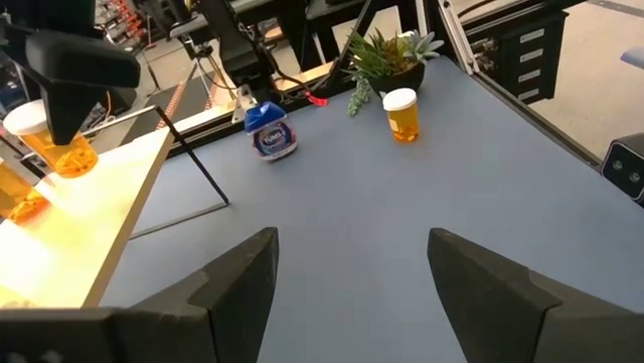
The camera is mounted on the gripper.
### How far does the surface at (175, 79) lie from the point of view of this shot?
A: 3.67 m B: 2.55 m C: 5.30 m
A

### How far does the surface at (302, 90) lie from the point of view of this shot?
A: 0.68 m B: 1.81 m C: 1.11 m D: 2.96 m
A

### How far does the surface at (304, 91) lie from the point of view of this shot?
A: 0.66 m B: 0.43 m
A

